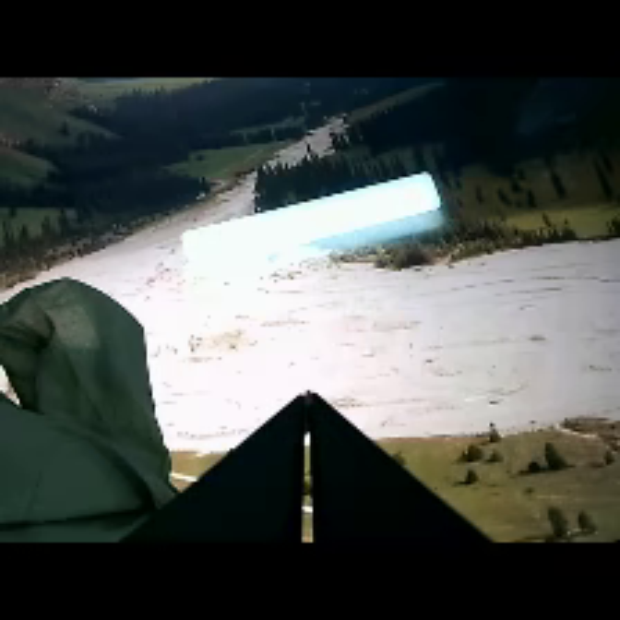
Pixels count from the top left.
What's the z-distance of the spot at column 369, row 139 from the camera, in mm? 602 mm.
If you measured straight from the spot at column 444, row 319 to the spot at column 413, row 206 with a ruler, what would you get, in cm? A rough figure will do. 11 cm.
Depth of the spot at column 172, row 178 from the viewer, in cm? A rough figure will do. 57 cm.
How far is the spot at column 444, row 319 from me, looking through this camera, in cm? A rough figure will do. 56 cm.
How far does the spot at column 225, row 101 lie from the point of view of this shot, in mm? 593 mm.
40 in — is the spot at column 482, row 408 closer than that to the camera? Yes.
